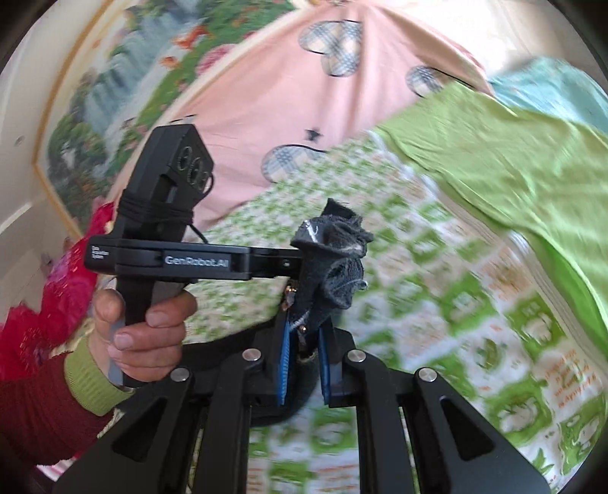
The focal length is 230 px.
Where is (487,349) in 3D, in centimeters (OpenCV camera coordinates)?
(11.6, 6.1, 10.3)

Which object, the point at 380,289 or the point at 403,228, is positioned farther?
the point at 403,228

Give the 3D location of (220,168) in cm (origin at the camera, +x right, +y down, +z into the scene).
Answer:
(-24.0, -24.3, 63.3)

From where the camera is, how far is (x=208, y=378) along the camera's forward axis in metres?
0.069

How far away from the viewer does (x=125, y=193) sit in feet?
0.368

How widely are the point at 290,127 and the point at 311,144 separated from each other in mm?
76

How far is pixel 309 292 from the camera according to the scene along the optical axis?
99 mm

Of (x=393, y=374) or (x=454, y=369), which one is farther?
(x=454, y=369)

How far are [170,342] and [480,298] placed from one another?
8.52 inches

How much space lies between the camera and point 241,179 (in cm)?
65.3

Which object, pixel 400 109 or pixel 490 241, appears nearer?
pixel 490 241

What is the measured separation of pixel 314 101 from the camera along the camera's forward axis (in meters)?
0.539

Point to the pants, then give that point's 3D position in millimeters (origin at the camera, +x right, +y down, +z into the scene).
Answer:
(334, 258), at (14, 3, 96)

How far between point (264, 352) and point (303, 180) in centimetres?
51.9

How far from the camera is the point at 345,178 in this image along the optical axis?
46.2 cm

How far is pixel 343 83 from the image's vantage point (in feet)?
1.647

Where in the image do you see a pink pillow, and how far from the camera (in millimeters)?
[304,110], 553 millimeters

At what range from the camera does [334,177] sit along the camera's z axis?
0.484 metres

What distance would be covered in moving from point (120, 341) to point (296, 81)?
67.0 centimetres
